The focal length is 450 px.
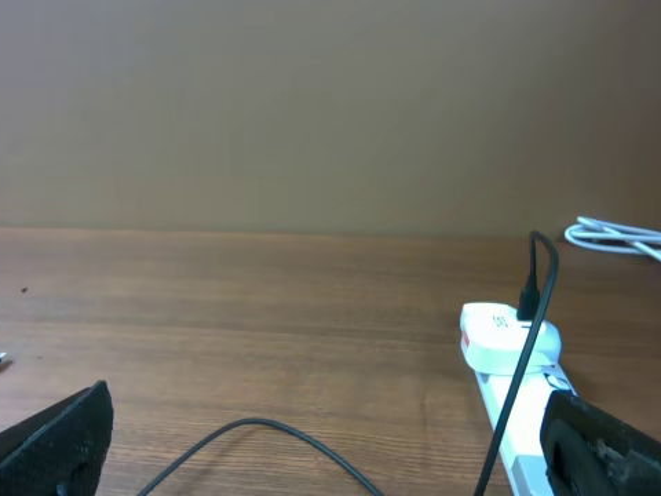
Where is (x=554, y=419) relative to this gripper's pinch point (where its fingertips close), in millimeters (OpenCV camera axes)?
(46, 0, -4)

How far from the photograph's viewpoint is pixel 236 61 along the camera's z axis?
0.541m

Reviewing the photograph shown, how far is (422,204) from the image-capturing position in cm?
61.2

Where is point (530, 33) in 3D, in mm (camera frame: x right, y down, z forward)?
(233, -249, 516)

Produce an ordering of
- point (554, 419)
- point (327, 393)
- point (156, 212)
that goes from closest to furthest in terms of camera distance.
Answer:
point (554, 419) < point (327, 393) < point (156, 212)

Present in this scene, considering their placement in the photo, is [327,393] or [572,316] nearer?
[327,393]

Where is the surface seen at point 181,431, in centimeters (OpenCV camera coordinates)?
(-10.7, 13.2, 31.8)

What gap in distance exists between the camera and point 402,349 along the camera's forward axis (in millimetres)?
404

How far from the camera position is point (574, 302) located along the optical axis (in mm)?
476

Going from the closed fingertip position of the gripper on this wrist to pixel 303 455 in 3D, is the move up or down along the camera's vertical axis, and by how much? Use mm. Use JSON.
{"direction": "down", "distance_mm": 106}

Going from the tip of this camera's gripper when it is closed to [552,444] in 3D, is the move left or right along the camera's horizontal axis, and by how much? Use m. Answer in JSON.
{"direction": "right", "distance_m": 0.046}

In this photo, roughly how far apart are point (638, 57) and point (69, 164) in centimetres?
73.4

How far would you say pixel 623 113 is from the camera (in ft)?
1.801

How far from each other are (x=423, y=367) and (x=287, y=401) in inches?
4.74

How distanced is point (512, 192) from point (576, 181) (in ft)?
0.269

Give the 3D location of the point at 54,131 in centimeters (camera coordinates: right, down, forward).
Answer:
(-36.8, -15.5, 58.8)

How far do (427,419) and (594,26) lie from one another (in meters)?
0.481

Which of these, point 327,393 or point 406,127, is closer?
point 327,393

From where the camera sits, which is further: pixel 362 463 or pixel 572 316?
pixel 572 316

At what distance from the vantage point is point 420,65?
0.536 metres

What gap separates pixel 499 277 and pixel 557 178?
0.574 ft

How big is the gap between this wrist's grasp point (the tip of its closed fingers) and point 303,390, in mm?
274

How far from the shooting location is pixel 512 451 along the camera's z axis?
28.5 centimetres

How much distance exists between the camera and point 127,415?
0.331 meters

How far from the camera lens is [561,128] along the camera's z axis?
561 millimetres

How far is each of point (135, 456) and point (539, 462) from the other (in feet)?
0.857

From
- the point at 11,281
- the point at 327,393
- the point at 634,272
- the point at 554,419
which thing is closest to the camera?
the point at 554,419
